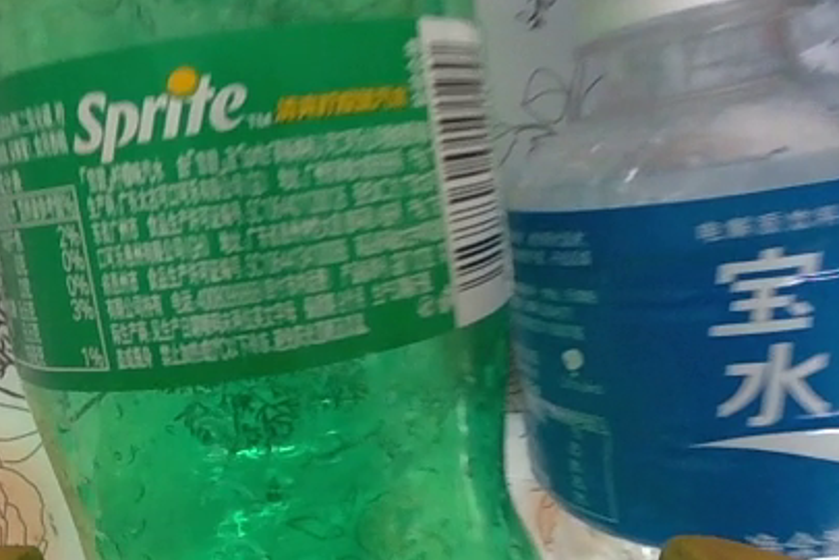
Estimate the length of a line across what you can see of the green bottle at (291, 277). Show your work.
True span ~ 5.4 cm
Endpoints: (8, 314), (501, 251)
Span in pixels = sqrt((501 - 8)**2 + (314 - 251)**2) = 497 px
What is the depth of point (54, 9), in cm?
7.5
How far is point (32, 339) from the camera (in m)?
0.08
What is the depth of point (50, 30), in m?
0.07
